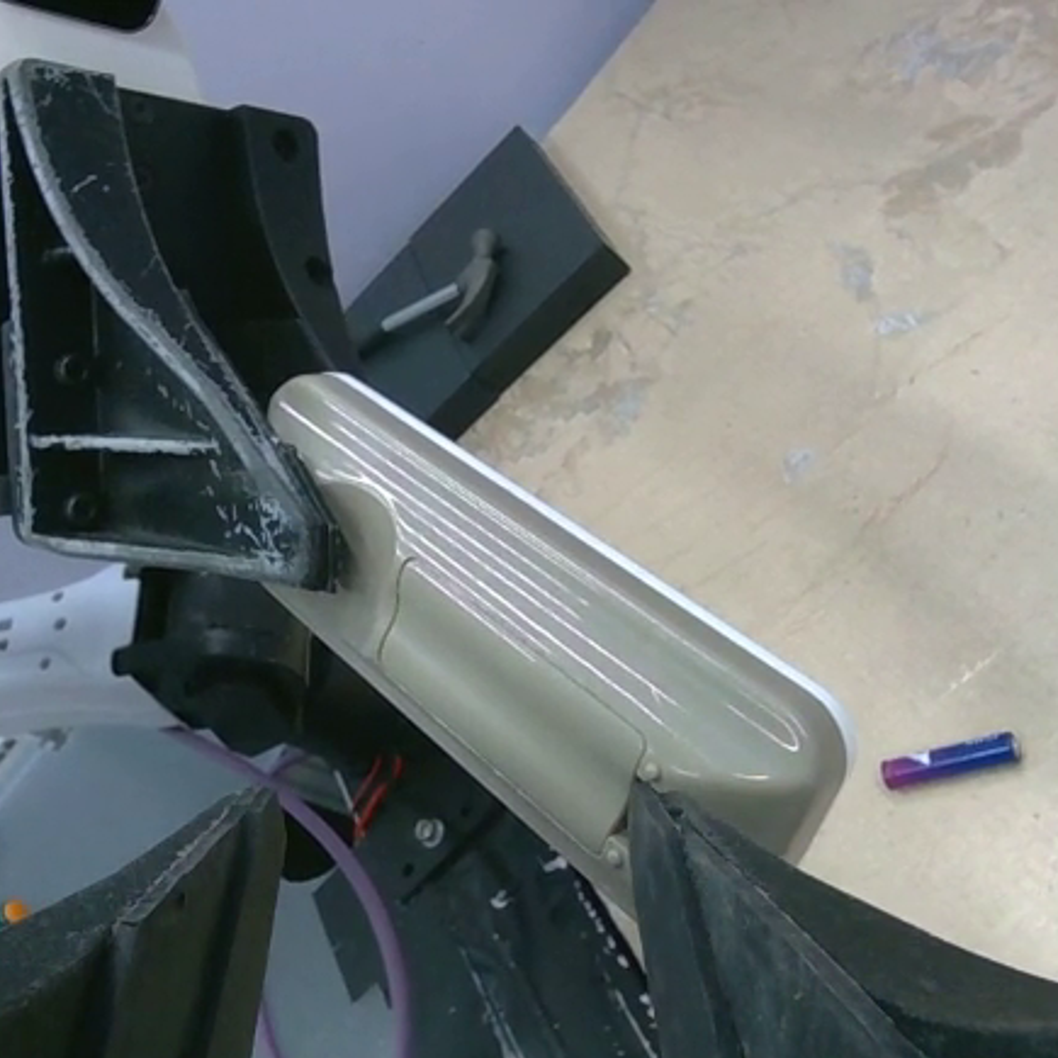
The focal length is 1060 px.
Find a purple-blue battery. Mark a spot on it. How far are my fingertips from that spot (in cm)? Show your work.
Where the fingertips would meet: pixel (455, 785), depth: about 14.8 cm
Purple-blue battery: pixel (991, 752), depth: about 33.8 cm
Forward = object depth - fingertip depth = 33.8 - 14.8 = 19.0 cm
Right of the fingertips: about 17.0 cm
Down from the fingertips: about 2.3 cm
Total distance = sqrt(forward^2 + right^2 + down^2) = sqrt(19.0^2 + 17.0^2 + 2.3^2) = 25.6 cm
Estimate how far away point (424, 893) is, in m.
0.483
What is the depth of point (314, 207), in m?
0.249
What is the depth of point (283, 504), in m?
0.189
